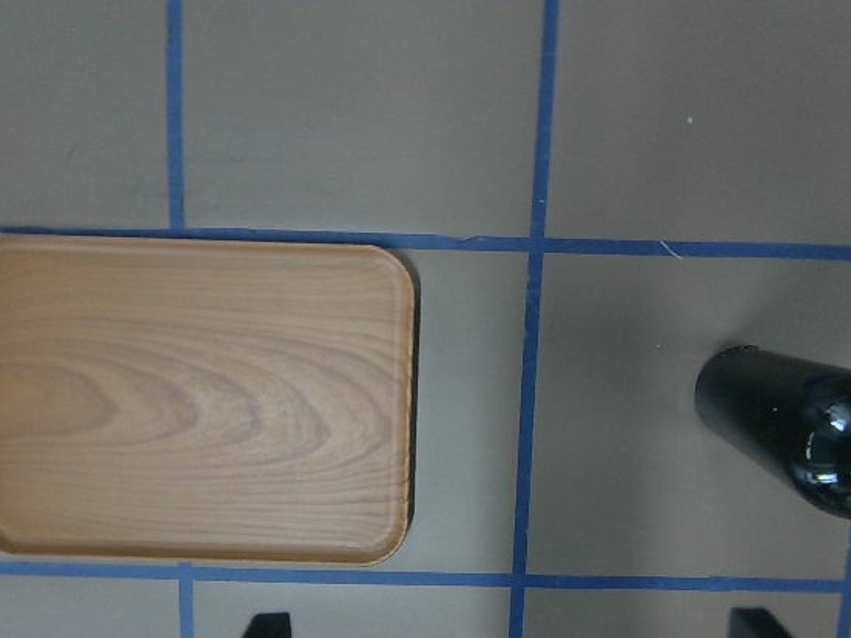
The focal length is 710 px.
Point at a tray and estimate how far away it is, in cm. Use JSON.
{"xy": [176, 399], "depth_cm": 49.9}
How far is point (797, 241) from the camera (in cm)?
48.4
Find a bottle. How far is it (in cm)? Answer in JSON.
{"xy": [848, 435], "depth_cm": 33.5}
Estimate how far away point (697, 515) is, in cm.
51.4
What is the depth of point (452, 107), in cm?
47.0
